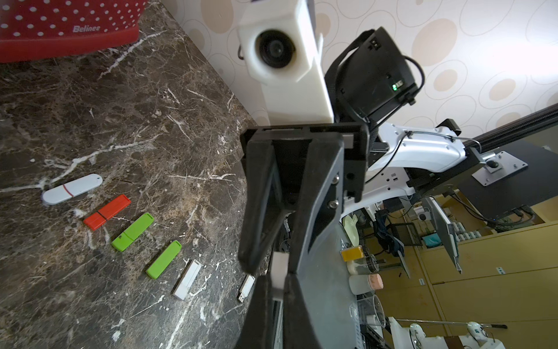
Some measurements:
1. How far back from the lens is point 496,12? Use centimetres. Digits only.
48.8
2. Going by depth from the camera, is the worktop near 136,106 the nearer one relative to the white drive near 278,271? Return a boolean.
False
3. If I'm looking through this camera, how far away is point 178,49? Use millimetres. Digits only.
524
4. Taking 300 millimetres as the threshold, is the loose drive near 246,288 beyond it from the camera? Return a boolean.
True
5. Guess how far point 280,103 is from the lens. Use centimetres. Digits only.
14.0
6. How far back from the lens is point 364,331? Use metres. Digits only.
0.713
